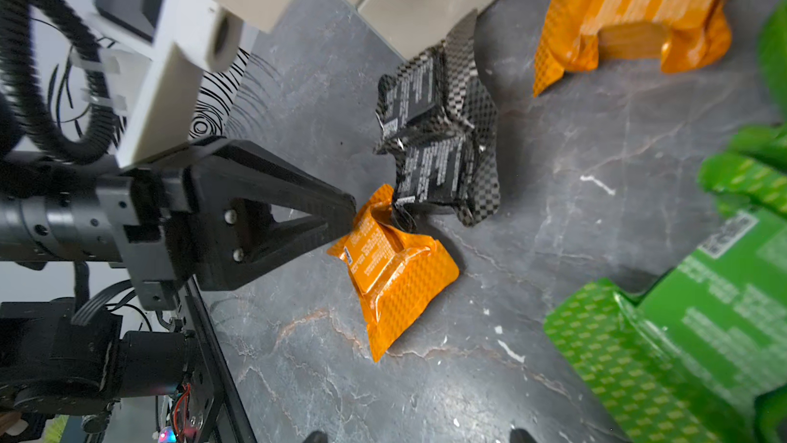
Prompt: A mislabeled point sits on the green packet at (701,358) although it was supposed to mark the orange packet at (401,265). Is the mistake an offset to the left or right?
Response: right

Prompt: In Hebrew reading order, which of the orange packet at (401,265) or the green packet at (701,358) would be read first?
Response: the green packet

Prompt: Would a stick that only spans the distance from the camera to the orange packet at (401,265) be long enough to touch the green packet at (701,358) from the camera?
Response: yes

